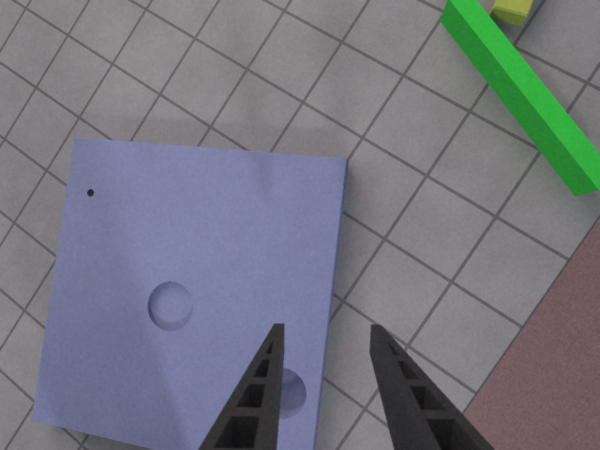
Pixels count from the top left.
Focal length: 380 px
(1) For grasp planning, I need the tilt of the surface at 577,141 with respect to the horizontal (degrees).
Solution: 0°.
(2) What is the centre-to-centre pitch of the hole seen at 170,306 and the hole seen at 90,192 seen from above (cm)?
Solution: 8.4 cm.
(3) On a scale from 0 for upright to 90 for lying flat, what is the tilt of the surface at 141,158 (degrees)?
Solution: 90°.
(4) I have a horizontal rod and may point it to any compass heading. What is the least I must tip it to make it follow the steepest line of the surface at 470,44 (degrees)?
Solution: 90°.
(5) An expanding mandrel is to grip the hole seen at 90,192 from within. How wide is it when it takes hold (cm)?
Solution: 0.5 cm.
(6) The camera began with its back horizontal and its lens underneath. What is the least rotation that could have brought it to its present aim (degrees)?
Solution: 11°.
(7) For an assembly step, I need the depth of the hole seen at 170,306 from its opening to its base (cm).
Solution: 0.3 cm.
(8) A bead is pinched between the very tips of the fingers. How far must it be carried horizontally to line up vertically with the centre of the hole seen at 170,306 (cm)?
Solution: 9.2 cm.
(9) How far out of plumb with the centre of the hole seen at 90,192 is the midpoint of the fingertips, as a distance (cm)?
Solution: 16.1 cm.
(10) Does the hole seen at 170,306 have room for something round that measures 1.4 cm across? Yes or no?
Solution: Yes.
